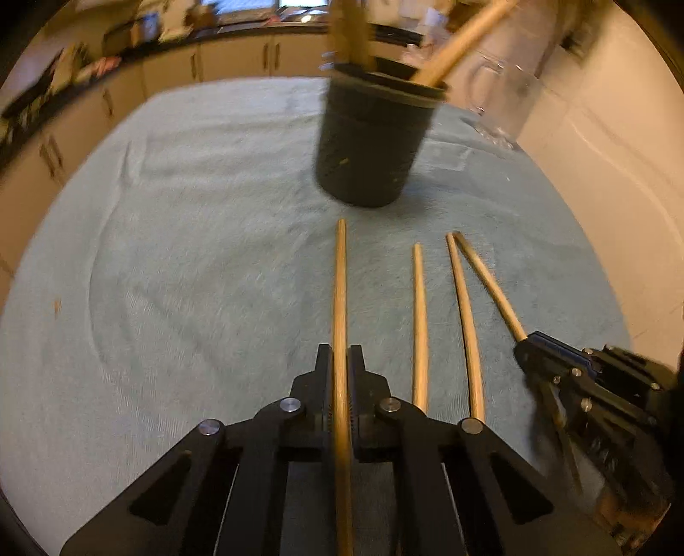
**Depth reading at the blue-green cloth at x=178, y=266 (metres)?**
0.142 m, roughly.

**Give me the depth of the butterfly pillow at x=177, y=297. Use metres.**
There isn't a butterfly pillow in this view.

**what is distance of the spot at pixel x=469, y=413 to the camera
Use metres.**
Around 0.121 m.

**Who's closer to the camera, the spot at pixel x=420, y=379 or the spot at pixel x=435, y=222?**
The spot at pixel x=420, y=379, it seems.

